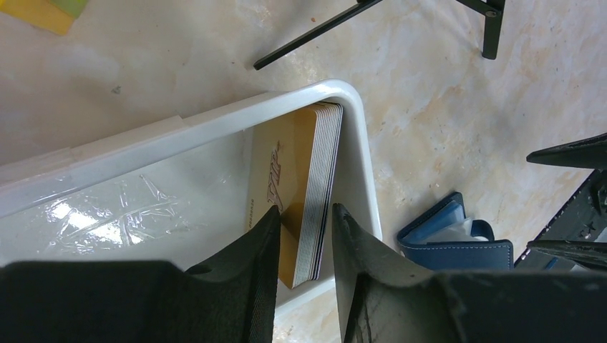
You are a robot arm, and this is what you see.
Prompt: Check whether the distance from the camera to the point at (585,58) is below 50 centimetres.
a. No
b. Yes
Response: b. Yes

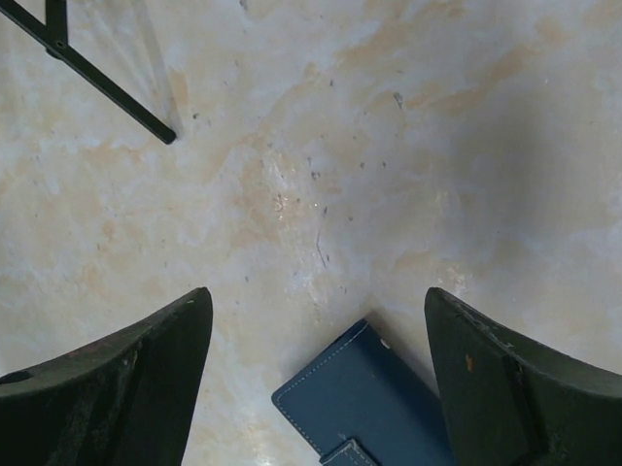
Prompt: Check whether the distance from the camera to the point at (570,34) is below 30 centimetres.
a. No
b. Yes
Response: b. Yes

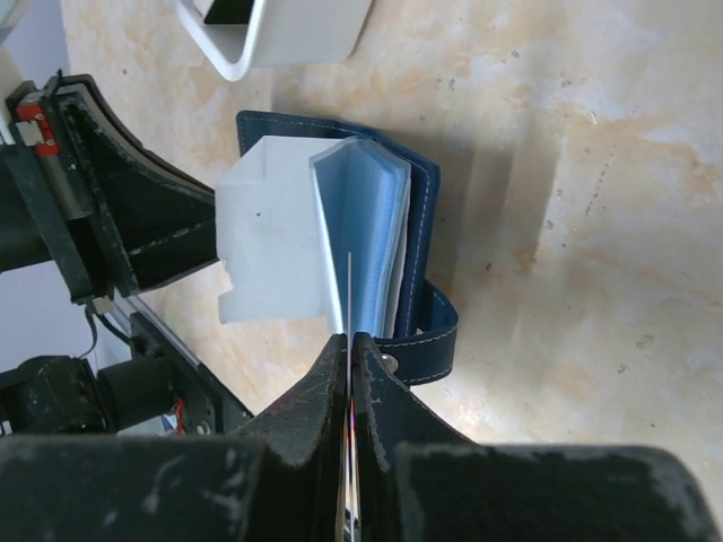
Prompt: Check whether the distance from the camera to the point at (656,435) is below 11 centimetres.
a. Yes
b. No
Response: b. No

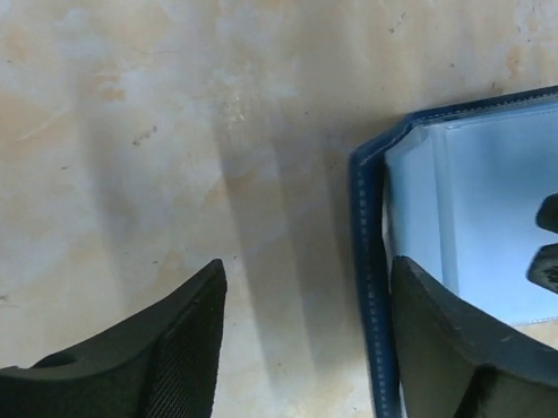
Prompt: Check whether the distance from the camera to the point at (362,41) is below 8 centimetres.
a. No
b. Yes
Response: a. No

